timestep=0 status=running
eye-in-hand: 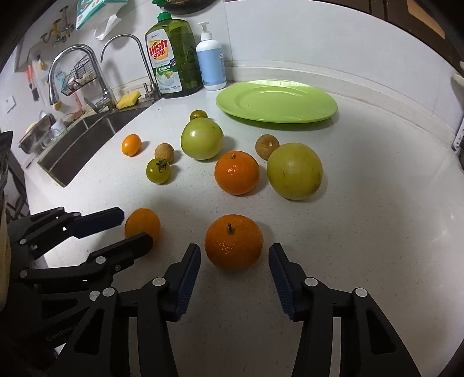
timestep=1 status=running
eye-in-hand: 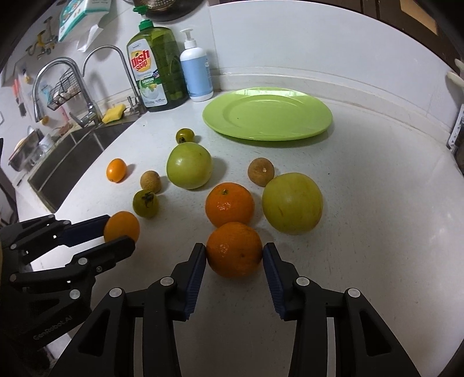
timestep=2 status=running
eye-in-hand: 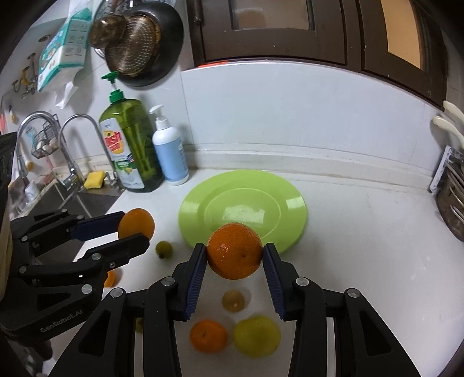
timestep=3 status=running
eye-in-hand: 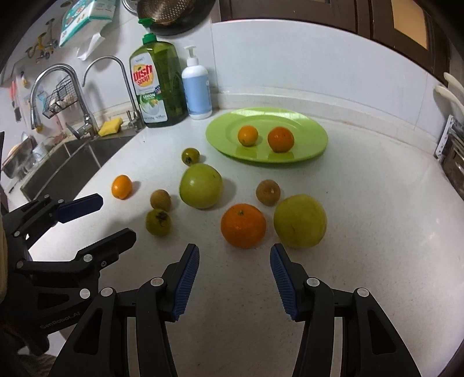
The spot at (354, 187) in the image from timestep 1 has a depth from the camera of 17.2 cm.
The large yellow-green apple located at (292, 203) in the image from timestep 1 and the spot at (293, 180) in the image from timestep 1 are 1.9 cm apart.
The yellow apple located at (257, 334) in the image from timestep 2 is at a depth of 13.4 cm.
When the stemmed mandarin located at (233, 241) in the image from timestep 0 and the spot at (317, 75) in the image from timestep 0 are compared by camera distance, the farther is the spot at (317, 75) in the image from timestep 0.
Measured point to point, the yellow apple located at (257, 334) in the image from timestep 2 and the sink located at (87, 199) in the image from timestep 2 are 60.8 cm apart.
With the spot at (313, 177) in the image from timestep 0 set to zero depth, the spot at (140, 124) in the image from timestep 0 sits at 19.3 cm.
